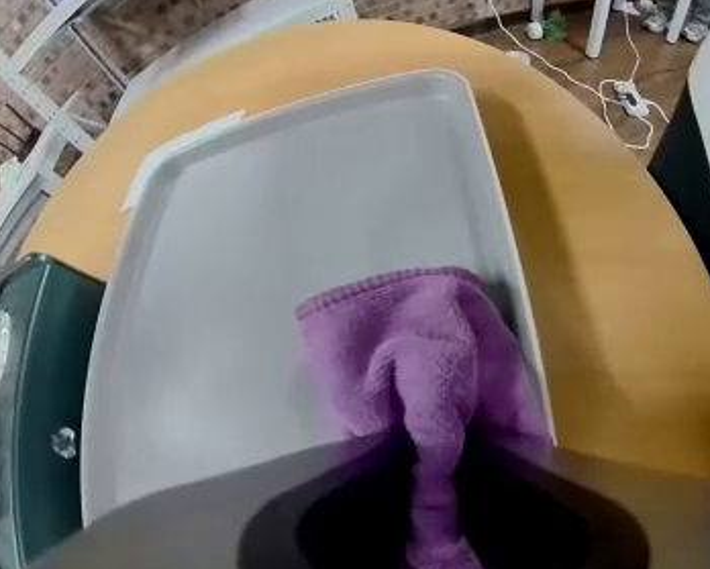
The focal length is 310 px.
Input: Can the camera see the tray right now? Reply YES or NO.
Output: YES
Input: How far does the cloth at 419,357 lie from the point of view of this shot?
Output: 0.096 meters
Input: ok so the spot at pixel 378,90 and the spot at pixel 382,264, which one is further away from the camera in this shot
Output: The spot at pixel 378,90
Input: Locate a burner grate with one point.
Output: No burner grate in view
